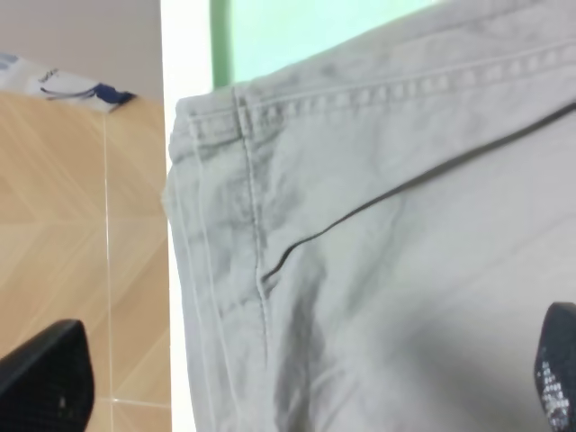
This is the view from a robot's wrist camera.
1. Between point (x=181, y=118) and the wooden floor at pixel (x=82, y=225), which is at greater depth?
The wooden floor at pixel (x=82, y=225).
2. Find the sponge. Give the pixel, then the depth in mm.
Not in the image.
3. So which is further, point (x=154, y=196) or point (x=400, y=212)?
Point (x=154, y=196).
4. Where in the image can you see the jeans?
(x=378, y=252)
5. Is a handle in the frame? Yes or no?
No.
